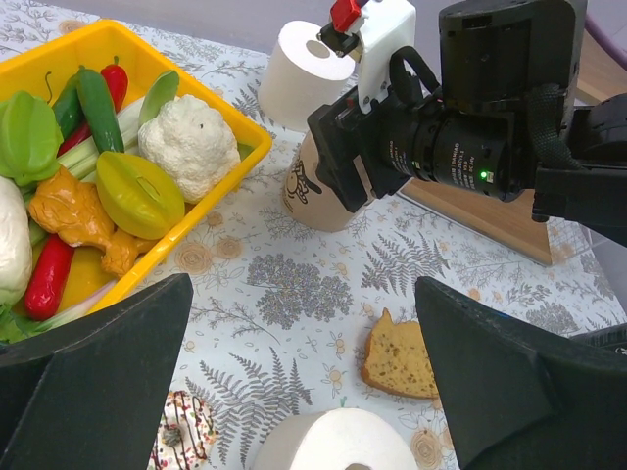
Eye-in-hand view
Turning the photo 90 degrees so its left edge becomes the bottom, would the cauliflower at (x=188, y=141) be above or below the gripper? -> below
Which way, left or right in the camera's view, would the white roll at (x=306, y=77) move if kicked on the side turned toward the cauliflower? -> right
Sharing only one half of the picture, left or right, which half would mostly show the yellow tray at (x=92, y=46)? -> left
